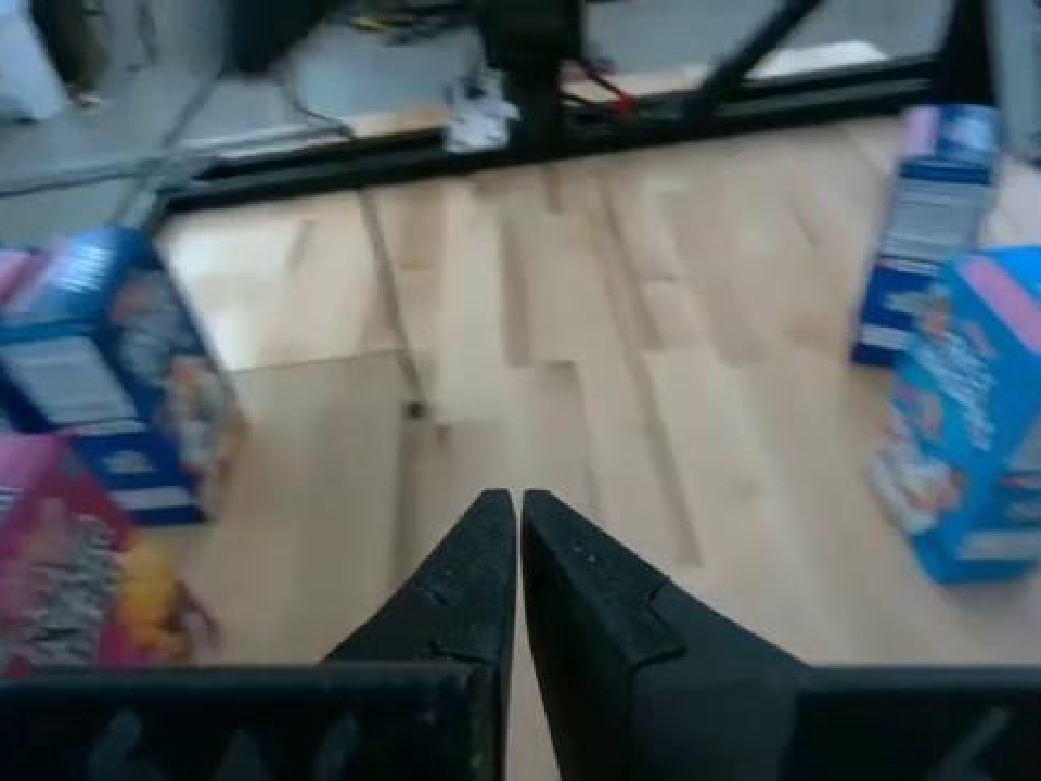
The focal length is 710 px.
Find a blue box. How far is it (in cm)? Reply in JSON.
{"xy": [96, 346], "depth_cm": 26.1}
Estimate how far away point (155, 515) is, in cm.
32.8
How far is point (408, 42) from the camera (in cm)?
373.0
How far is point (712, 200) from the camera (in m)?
0.561
